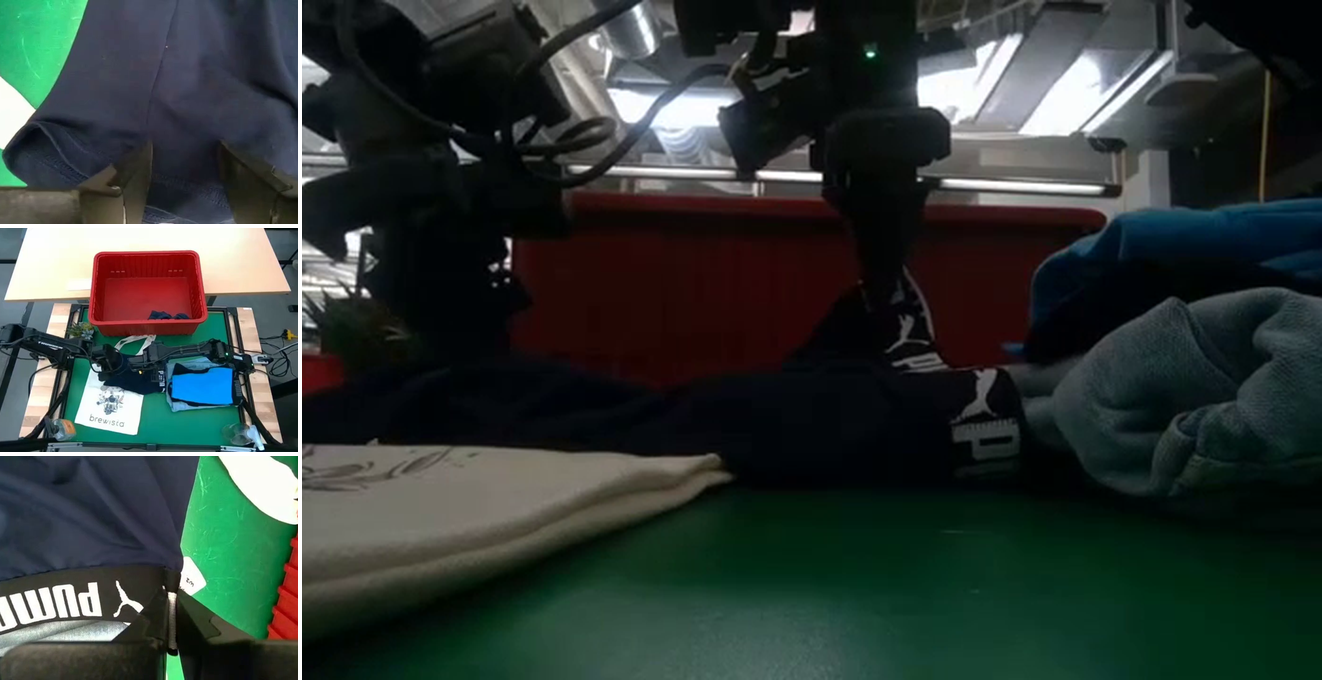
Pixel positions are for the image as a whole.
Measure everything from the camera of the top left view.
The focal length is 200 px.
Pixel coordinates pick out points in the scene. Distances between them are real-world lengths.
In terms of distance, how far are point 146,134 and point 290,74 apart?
92 mm

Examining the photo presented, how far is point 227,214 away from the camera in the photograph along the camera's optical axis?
0.107 metres

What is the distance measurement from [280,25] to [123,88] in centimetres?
10.6

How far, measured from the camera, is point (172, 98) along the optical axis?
0.116 metres

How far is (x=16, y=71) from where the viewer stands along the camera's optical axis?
0.136 metres

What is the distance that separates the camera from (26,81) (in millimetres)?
136

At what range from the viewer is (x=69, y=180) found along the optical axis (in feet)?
0.365

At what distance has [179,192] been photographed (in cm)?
10.8

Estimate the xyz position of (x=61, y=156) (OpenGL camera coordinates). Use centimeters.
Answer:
(-4.7, -2.4, -11.1)

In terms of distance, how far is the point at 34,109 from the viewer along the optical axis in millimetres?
132

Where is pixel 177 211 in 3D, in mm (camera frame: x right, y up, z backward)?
(16, -54, -108)

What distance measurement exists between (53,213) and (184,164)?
84 mm

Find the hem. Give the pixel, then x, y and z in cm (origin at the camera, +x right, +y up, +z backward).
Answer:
[66, 158], at (-4.4, -2.5, -11.0)

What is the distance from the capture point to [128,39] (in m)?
0.126

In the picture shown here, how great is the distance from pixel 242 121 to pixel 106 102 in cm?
7.9
